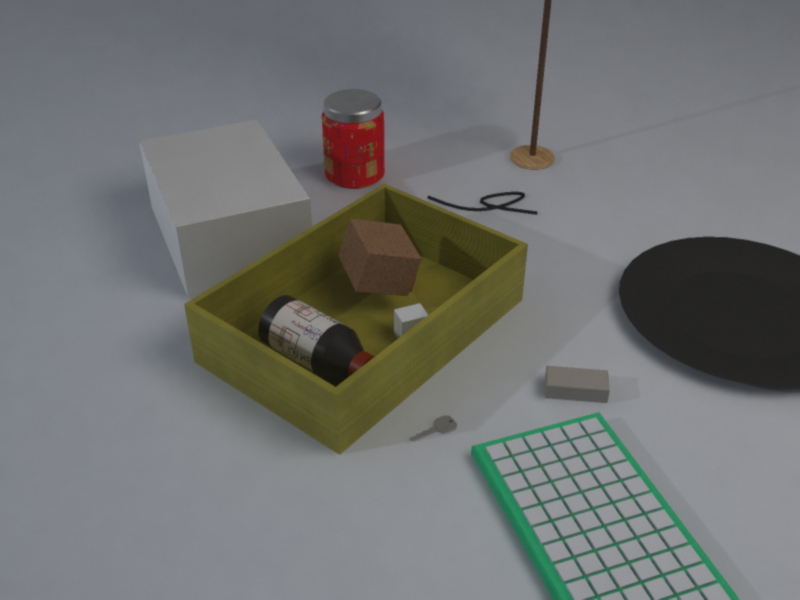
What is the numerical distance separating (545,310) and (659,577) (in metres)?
0.36

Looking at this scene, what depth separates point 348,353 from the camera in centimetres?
86.8

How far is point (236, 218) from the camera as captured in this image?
0.98m

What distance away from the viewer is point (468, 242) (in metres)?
1.01

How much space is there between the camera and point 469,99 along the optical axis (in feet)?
4.66

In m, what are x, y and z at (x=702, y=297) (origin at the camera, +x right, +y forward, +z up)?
(0.335, 1.009, 0.003)

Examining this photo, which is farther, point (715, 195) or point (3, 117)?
point (3, 117)

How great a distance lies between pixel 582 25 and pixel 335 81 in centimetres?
50.4

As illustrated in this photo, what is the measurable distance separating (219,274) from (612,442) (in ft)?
1.52

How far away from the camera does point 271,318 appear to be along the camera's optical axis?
2.965 feet

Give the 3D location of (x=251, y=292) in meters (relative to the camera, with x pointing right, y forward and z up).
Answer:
(-0.154, 0.945, 0.008)

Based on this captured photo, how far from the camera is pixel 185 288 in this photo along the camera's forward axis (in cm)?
101.5

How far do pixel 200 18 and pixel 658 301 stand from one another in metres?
1.09

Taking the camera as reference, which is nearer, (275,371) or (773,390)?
(275,371)

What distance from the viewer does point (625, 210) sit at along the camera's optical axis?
1161 millimetres

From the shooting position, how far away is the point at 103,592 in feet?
2.34

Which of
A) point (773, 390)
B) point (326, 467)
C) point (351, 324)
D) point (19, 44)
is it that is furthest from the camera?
point (19, 44)
